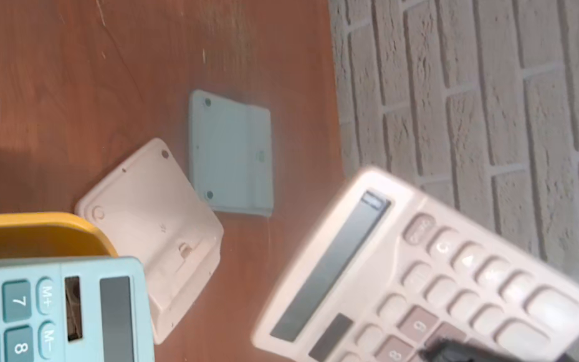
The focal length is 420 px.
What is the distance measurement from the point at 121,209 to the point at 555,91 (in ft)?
1.98

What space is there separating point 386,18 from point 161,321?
0.63 metres

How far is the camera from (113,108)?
35.0cm

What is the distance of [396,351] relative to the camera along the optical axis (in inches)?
10.97

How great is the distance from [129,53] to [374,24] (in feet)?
1.73

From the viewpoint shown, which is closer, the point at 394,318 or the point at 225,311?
the point at 394,318

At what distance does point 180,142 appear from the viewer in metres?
0.42

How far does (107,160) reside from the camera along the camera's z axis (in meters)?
0.34

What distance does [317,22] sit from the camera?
2.412 feet

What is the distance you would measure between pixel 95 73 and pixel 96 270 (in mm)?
189

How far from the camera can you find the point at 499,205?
703 millimetres

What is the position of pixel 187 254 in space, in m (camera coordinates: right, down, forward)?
(-0.094, 0.064, 0.372)

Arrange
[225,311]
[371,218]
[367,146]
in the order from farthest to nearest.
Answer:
[367,146] → [225,311] → [371,218]

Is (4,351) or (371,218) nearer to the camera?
(4,351)

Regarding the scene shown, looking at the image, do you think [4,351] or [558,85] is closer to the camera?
[4,351]

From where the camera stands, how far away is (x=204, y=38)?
18.72 inches

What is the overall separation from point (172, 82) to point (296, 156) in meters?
0.25

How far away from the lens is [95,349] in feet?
0.69

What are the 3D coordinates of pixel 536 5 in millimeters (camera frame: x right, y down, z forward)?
(315, -220, 695)

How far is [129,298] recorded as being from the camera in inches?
9.12

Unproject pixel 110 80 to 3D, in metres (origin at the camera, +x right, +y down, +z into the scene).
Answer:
(-0.159, -0.084, 0.350)

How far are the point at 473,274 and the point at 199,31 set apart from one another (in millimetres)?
351

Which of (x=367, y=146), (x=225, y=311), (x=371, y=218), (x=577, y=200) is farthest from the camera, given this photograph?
(x=367, y=146)
